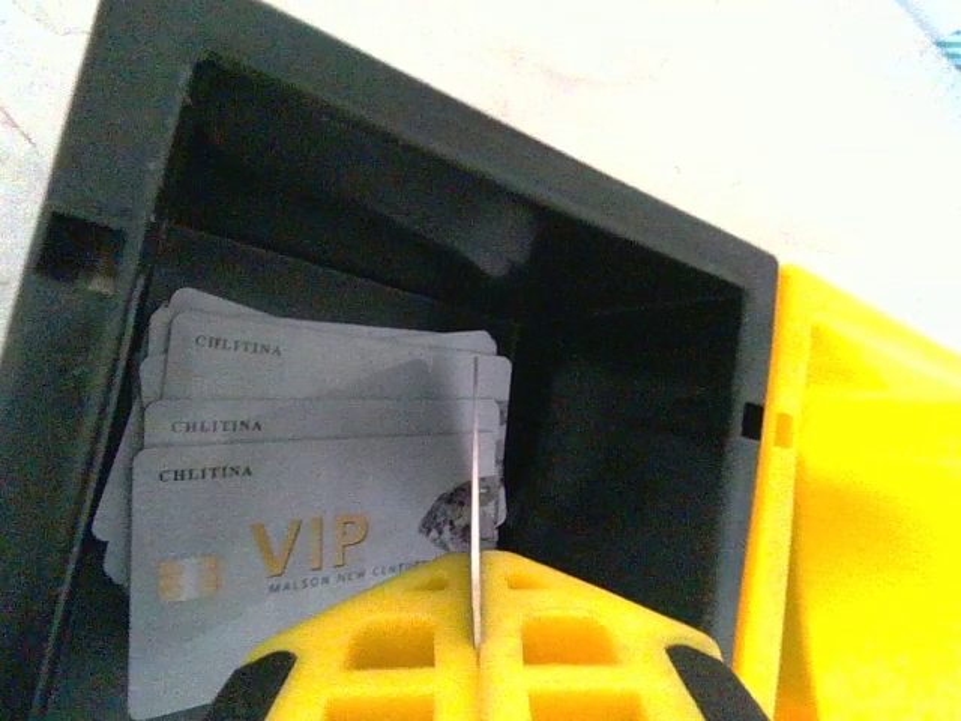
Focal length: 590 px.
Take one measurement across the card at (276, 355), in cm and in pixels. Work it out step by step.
Physical span ≈ 7.2 cm
Edge pixels: (168, 355), (475, 355)
Apparent span = 475 − 168 = 307 px
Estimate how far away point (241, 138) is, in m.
0.08
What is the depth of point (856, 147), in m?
0.29
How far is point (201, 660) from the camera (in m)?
0.12
